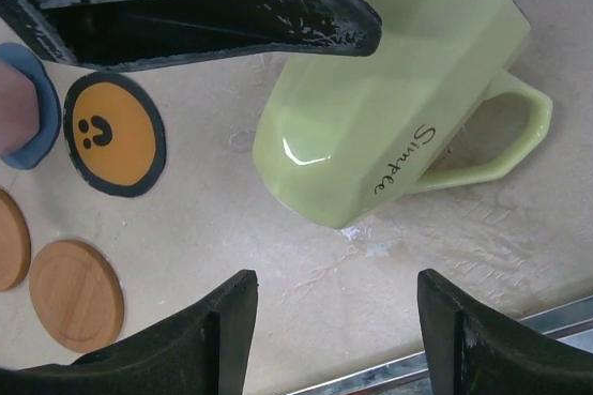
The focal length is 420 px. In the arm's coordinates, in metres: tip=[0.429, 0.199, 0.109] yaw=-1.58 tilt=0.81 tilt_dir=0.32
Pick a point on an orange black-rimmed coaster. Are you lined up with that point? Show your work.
Orange black-rimmed coaster: at (113, 133)
Where the gripper would land if it went straight down: (391, 238)
Gap right in the image ≈ -0.193 m
Gap up in the image ≈ 0.064 m
Image right, in the arm's axes = (cos(yaw), sin(yaw)) = (cos(-1.58), sin(-1.58)) = (-0.009, -1.000)
Image up, in the arm's axes = (-sin(yaw), cos(yaw)) = (1.000, -0.009)
Move = gap right × image right + gap up × image up = -0.193 × (-0.009, -1.000) + 0.064 × (1.000, -0.009) = (0.066, 0.192) m
Goal = tip + move = (0.429, 0.199) + (0.066, 0.192) = (0.495, 0.391) m
Distance to move = √(0.066² + 0.192²) = 0.203 m
Lined up (within 0.02 m)? 0.203 ≥ 0.02, so no
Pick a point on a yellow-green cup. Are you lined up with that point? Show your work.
Yellow-green cup: at (365, 110)
Where the gripper would land if it went straight down: (391, 238)
Gap right in the image ≈ 0.006 m, ignoring height (the point only appears left of the landing spot because of the viewpoint)
Gap up in the image ≈ 0.059 m
Image right, in the arm's axes = (cos(yaw), sin(yaw)) = (cos(-1.58), sin(-1.58)) = (-0.009, -1.000)
Image up, in the arm's axes = (-sin(yaw), cos(yaw)) = (1.000, -0.009)
Move = gap right × image right + gap up × image up = 0.006 × (-0.009, -1.000) + 0.059 × (1.000, -0.009) = (0.059, -0.007) m
Goal = tip + move = (0.429, 0.199) + (0.059, -0.007) = (0.488, 0.192) m
Distance to move = √(0.059² + (-0.007)²) = 0.059 m
Lined up (within 0.02 m)? 0.059 ≥ 0.02, so no
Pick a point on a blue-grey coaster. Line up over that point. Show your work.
Blue-grey coaster: at (48, 118)
Where the gripper would land if it went straight down: (391, 238)
Gap right in the image ≈ -0.251 m
Gap up in the image ≈ 0.077 m
Image right, in the arm's axes = (cos(yaw), sin(yaw)) = (cos(-1.58), sin(-1.58)) = (-0.009, -1.000)
Image up, in the arm's axes = (-sin(yaw), cos(yaw)) = (1.000, -0.009)
Move = gap right × image right + gap up × image up = -0.251 × (-0.009, -1.000) + 0.077 × (1.000, -0.009) = (0.079, 0.250) m
Goal = tip + move = (0.429, 0.199) + (0.079, 0.250) = (0.508, 0.449) m
Distance to move = √(0.079² + 0.250²) = 0.262 m
Lined up already (within 0.02 m)? 0.262 ≥ 0.02, so no
